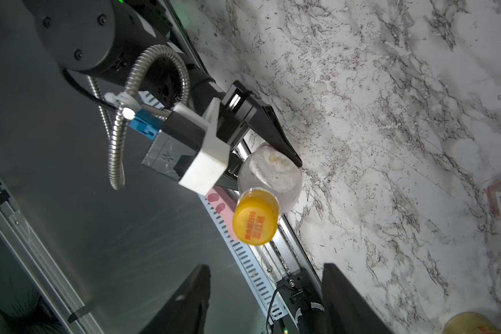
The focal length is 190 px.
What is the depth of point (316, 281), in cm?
39.2
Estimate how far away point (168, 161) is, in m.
0.117
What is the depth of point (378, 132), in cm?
34.5
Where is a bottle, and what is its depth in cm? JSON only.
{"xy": [269, 176], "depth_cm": 17.4}
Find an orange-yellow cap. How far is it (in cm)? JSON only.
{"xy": [257, 209], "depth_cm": 11.4}
